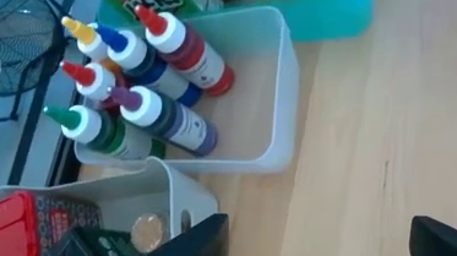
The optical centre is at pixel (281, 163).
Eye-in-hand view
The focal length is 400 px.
Operator: Could you work out the 3D offset from the gripper's fingertips to the red-capped bottle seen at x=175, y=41? Three numbers please, in inches, along the camera axes: x right, y down, z forward.
Robot: -3.6, -4.4, 7.6
